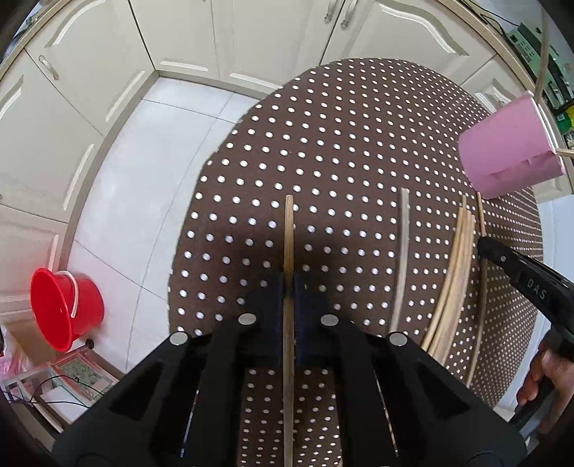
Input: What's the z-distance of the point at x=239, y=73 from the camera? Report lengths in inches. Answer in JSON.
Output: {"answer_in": 29.1}
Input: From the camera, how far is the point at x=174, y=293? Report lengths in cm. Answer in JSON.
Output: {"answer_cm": 11.5}
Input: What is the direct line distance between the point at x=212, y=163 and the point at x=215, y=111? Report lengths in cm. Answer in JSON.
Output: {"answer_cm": 91.0}
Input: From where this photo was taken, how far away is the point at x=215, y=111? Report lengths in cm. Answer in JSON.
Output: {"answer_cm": 86.7}
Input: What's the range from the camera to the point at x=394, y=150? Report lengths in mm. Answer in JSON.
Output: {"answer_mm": 152}
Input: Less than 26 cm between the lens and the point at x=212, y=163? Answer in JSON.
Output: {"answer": true}
